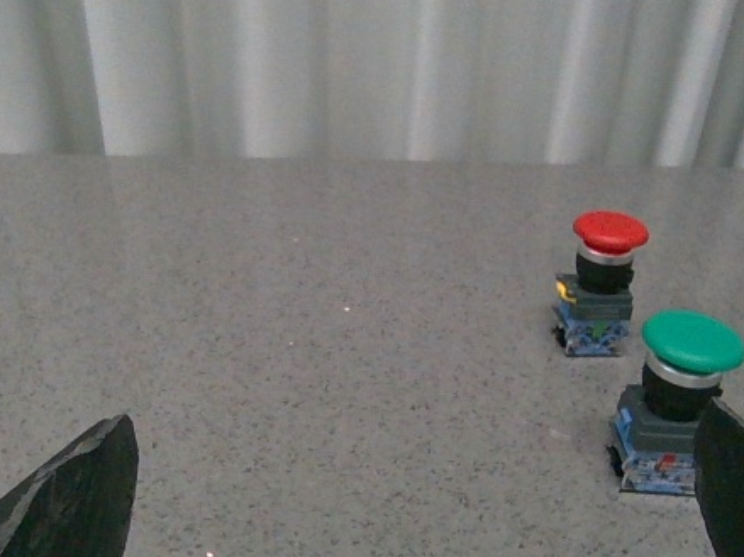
Prompt: The green button located at (694,342): still ahead of the fingertips after they advance 12 inches in the direction they face? Return JSON.
Response: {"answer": false}

Prompt: Identify whether the green button located at (694,342) is left or right of the gripper in the image. Return JSON.
Response: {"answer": "right"}

